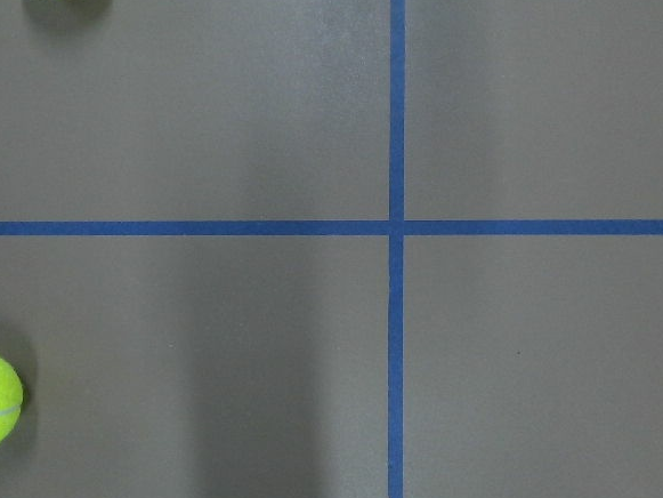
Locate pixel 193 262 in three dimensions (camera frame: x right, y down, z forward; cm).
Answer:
(-9.8, 0.9, 37.1)

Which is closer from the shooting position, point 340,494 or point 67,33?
point 340,494

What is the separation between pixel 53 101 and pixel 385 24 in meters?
0.25

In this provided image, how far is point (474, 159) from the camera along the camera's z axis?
0.36 meters

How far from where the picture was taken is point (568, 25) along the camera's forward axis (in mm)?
364

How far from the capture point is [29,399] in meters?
0.37

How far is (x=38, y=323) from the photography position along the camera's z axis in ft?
1.23

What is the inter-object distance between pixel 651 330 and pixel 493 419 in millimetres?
120

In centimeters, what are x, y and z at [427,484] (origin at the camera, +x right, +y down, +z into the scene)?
(6.5, 16.0, 35.6)

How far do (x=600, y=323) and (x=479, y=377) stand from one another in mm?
88

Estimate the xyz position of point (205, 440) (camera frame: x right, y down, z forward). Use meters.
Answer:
(-0.088, 0.134, 0.365)

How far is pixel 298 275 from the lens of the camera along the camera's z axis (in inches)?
14.42

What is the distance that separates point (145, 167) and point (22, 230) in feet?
0.33

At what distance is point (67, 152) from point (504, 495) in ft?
1.27

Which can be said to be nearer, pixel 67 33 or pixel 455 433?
pixel 455 433

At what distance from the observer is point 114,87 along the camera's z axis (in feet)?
1.25

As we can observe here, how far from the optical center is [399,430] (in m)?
0.36

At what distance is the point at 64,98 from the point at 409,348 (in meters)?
0.31

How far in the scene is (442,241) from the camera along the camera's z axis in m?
0.36

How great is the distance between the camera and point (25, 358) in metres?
0.37
